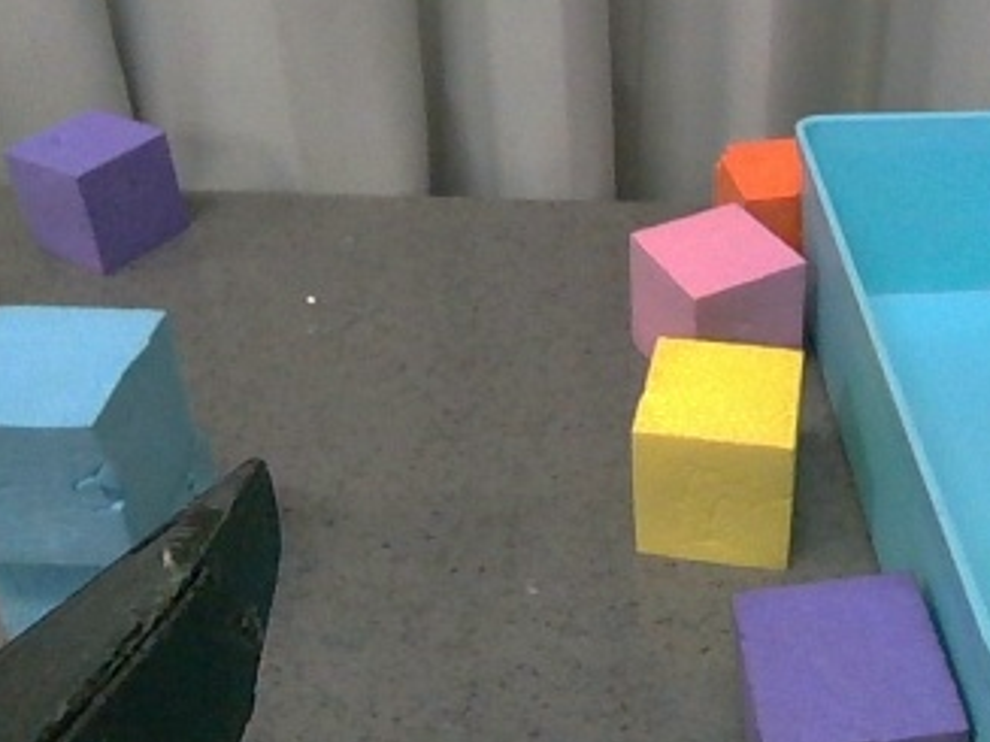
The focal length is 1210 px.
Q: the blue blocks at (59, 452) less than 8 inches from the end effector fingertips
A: no
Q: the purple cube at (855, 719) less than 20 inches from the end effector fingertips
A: yes
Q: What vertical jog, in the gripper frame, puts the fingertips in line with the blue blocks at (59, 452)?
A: down 7.0 inches
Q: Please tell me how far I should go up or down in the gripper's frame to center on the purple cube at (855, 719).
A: down 8.7 inches
